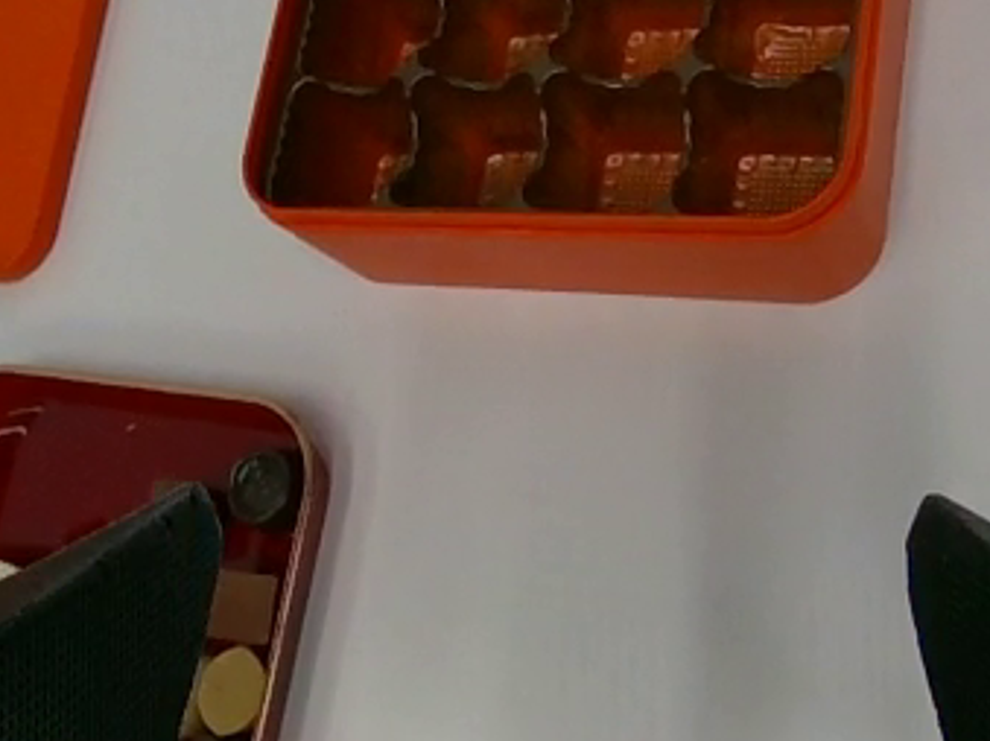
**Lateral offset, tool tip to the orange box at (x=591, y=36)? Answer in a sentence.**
Taken left-right from the claw, the orange box at (x=591, y=36) is located 0.005 meters to the right.

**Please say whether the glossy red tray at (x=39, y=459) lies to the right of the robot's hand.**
No.

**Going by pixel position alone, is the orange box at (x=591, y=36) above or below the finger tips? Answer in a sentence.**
The orange box at (x=591, y=36) appears above the finger tips in the photo.

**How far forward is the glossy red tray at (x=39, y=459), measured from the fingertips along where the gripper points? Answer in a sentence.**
Along the tool axis, the glossy red tray at (x=39, y=459) sits beyond the tool tip by 0.164 meters.

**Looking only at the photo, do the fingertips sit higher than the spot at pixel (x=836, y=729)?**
Yes.

